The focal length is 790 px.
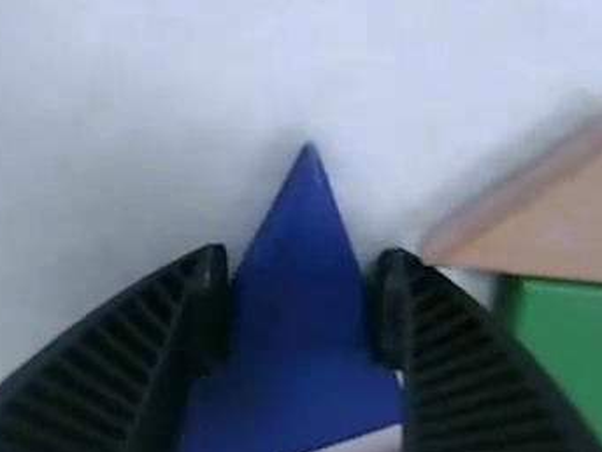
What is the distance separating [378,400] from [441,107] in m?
0.05

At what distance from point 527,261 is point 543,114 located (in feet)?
0.07

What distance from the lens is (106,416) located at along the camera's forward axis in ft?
0.31

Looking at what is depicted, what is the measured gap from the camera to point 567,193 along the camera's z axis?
104 mm

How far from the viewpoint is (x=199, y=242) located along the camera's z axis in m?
0.12

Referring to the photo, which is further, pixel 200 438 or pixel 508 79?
pixel 200 438

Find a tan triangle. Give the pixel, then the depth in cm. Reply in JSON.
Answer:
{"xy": [599, 197], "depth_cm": 10.4}

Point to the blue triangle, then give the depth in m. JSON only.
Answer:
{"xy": [297, 347], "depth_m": 0.121}

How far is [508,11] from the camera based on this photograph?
9.9 cm

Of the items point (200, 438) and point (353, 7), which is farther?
point (200, 438)

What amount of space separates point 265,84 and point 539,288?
4.6 centimetres

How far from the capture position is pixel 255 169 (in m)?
0.11

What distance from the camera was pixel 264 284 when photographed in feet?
0.38

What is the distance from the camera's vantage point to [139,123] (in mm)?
106

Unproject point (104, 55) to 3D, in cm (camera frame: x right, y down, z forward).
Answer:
(-2.6, -2.2, 10.1)

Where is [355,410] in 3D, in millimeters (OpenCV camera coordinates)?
(8, 29, 127)

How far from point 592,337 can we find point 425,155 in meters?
0.03

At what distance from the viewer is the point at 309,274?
4.50 inches

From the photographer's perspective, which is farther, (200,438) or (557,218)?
(200,438)
